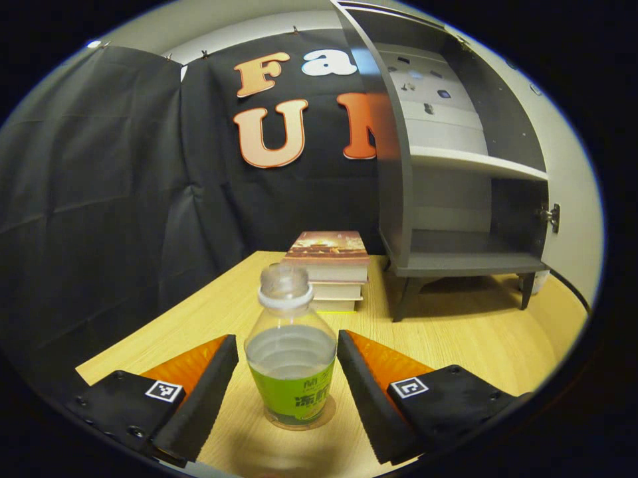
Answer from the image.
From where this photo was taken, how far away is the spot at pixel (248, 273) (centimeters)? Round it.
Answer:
about 57 centimeters
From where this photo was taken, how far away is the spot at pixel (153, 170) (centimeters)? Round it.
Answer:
about 55 centimeters
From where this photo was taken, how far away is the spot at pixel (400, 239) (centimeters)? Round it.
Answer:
about 29 centimeters
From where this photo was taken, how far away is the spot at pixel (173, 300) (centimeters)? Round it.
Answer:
about 62 centimeters
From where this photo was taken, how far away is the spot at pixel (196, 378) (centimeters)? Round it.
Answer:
about 7 centimeters
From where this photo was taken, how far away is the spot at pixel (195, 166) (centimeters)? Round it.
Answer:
about 71 centimeters
